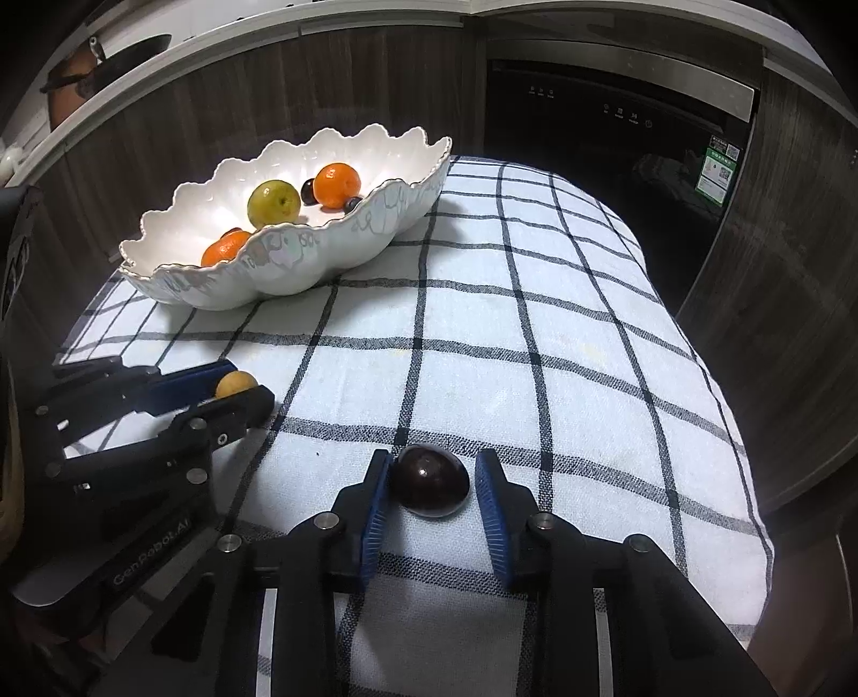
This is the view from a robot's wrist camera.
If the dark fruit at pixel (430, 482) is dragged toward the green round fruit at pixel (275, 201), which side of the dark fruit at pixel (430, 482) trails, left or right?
Right.

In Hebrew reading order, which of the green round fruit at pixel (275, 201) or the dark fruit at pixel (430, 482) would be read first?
The dark fruit.

